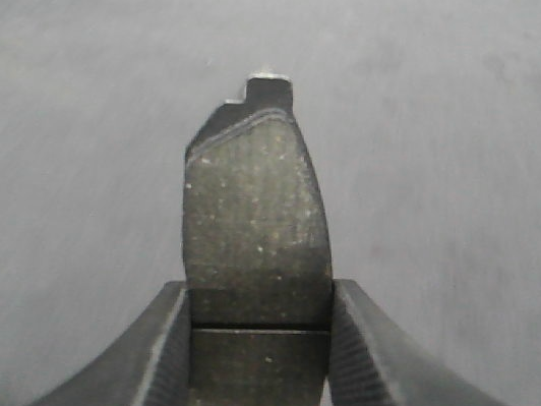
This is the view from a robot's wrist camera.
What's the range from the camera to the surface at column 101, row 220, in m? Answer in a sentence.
The surface at column 101, row 220 is at a depth of 0.384 m.
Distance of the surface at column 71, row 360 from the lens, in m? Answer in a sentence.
The estimated depth of the surface at column 71, row 360 from the camera is 0.321 m.
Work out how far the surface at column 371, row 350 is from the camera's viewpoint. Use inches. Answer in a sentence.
Seen from the camera, the surface at column 371, row 350 lies at a depth of 3.5 in.
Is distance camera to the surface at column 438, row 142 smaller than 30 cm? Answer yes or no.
No
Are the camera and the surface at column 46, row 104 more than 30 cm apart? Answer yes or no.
Yes
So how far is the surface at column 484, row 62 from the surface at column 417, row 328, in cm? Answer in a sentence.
The surface at column 484, row 62 and the surface at column 417, row 328 sit about 28.9 cm from each other.
